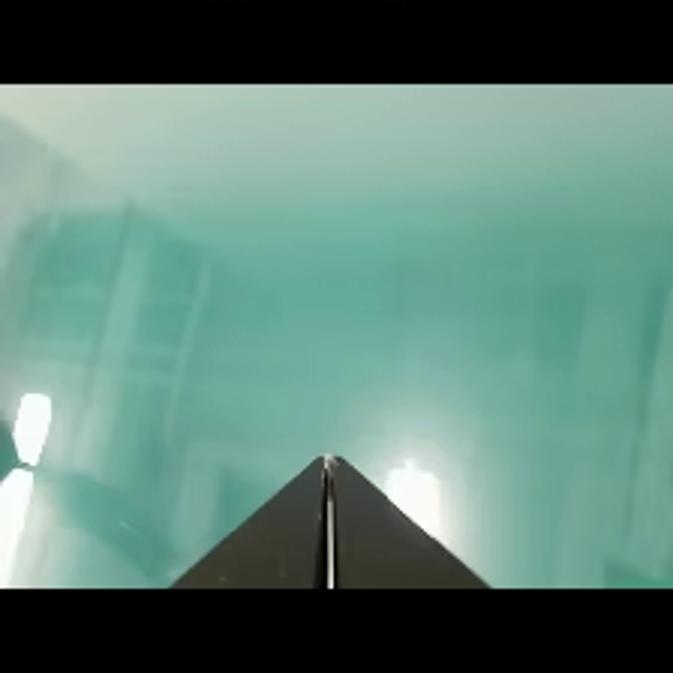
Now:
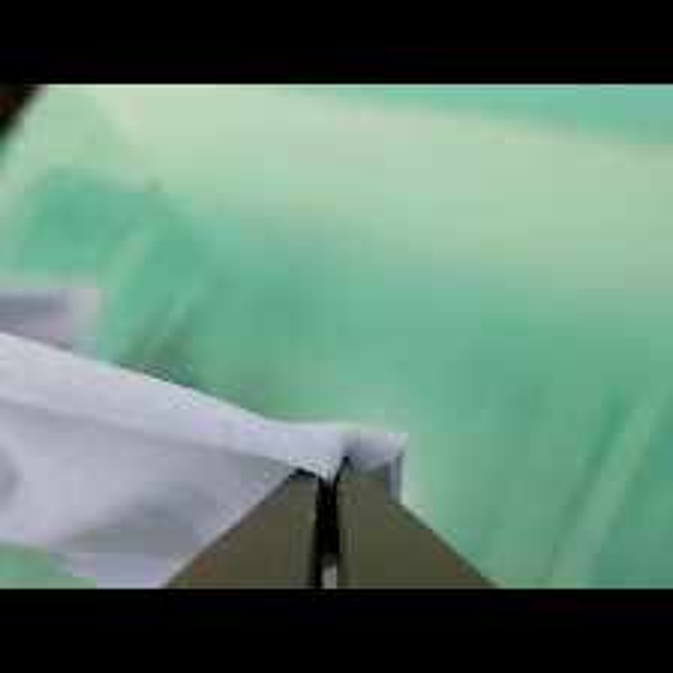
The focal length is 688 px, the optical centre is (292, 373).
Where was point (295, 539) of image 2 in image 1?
on the gripper
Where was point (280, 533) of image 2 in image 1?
on the gripper
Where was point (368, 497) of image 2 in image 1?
on the gripper
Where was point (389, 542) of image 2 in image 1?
on the gripper
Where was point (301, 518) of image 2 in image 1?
on the gripper
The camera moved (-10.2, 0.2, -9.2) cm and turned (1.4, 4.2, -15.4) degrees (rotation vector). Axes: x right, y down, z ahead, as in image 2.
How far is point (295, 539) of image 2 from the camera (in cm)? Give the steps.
In image 1: it moves with the camera, so can't triangulate
Depth by eye ≈ 12.1 cm
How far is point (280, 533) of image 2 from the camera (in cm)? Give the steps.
In image 1: it moves with the camera, so can't triangulate
Depth by eye ≈ 12.3 cm
